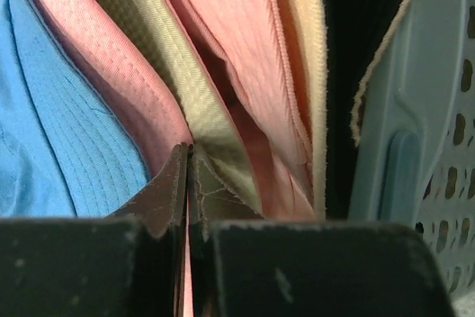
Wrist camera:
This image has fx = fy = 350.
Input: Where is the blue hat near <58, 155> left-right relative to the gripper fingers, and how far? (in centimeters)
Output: 6.5 centimeters left, approximately.
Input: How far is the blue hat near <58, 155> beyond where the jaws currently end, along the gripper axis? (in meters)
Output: About 0.013 meters, forward only.
